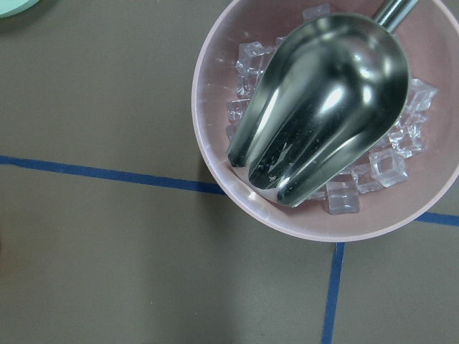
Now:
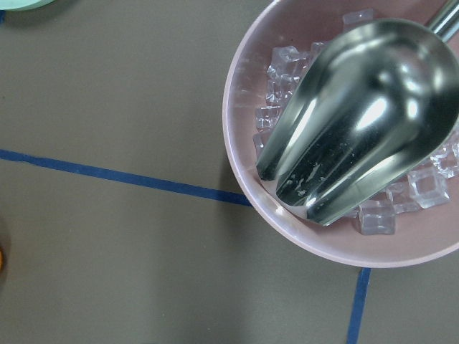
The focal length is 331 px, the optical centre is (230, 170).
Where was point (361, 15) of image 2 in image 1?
[319, 10]
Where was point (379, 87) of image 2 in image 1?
[336, 75]
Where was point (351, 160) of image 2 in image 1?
[316, 145]
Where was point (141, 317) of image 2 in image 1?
[130, 307]
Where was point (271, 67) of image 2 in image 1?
[239, 62]
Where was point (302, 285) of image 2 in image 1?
[281, 267]
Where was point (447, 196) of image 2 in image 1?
[405, 174]
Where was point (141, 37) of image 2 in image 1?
[116, 39]
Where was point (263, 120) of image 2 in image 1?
[234, 113]
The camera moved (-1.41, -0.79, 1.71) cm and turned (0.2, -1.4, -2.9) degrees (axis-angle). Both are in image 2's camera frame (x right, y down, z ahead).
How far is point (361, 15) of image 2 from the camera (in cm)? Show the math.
In image 1: (319, 10)
Lens distortion: small
Corrected for the turn = (319, 10) rotated by (-0.2, 1.4, 2.9) degrees = (336, 15)
Shift in x = 336 − 361 = -25 px
Pixels from centre = 336 − 230 = 106 px
Depth = (focal length × move right − pixels from centre × move ahead) / shift = (331 × (-1.41) − 106 × 1.71) / (-25) = (-466.71 − 181.26) / (-25) = -647.97 / (-25) = 25.9 cm
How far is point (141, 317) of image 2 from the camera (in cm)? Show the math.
In image 1: (130, 307)
Lens distortion: small
Corrected for the turn = (130, 307) rotated by (-0.2, 1.4, 2.9) degrees = (132, 302)
Shift in y = 302 − 317 = -15 px
Pixels from centre = 302 − 170 = 132 px
Depth = (focal length × move down − pixels from centre × move ahead) / shift = (331 × (-0.79) − 132 × 1.71) / (-15) = (-261.49 − 225.72) / (-15) = -487.21 / (-15) = 32.5 cm
